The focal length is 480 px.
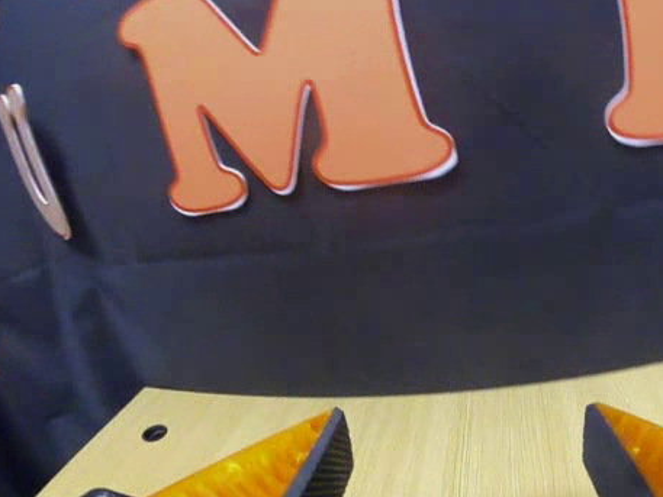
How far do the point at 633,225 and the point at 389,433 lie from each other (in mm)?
462

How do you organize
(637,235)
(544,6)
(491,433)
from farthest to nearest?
(491,433) > (637,235) > (544,6)

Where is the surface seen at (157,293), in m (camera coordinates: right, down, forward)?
(-0.290, 0.085, 0.728)

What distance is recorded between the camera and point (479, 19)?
381 millimetres

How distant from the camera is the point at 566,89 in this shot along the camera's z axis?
388 mm

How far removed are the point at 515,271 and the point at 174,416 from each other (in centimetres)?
69.7

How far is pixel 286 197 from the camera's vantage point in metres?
0.548

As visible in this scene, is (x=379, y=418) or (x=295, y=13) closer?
(x=295, y=13)

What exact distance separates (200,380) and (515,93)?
0.759 m

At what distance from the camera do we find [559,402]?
1.819 ft

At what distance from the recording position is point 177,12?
18.40 inches

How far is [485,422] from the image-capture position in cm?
57.5

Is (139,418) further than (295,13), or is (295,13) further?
(139,418)

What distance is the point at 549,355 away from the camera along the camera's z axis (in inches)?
22.43

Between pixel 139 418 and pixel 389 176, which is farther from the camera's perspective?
pixel 139 418

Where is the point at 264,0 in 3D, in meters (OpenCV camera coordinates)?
(-0.089, -0.294, 0.432)

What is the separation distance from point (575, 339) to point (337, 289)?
325 millimetres

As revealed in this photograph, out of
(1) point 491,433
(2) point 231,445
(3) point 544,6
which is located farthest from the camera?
(2) point 231,445

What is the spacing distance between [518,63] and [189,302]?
596 millimetres

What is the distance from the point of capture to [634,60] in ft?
1.139

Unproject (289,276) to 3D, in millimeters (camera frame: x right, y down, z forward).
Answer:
(-57, 41, 614)

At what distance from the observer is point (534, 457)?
478 millimetres

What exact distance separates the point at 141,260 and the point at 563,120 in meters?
0.631
